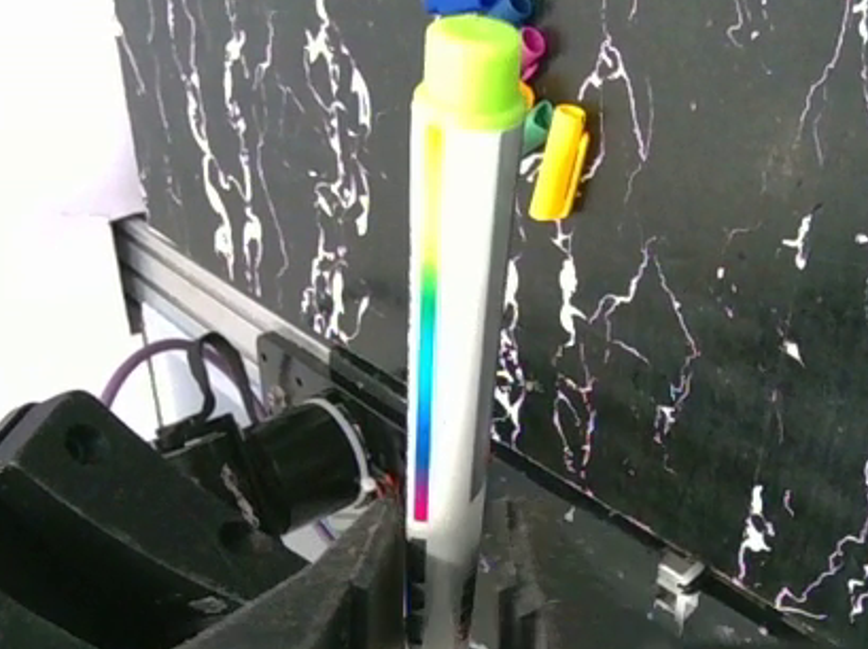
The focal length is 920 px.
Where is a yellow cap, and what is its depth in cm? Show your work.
Location: (567, 141)
Opposite edges: (548, 220), (576, 107)
Size in pixels = sqrt((576 - 548)**2 + (220 - 107)**2) = 116 px
Physical size ~ 4.1 cm
Depth = focal length * physical size / size in pixels = 920 * 4.1 / 116 = 32.5 cm
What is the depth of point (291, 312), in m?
0.53
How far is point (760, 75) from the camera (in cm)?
26.5
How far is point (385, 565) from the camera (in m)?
0.12
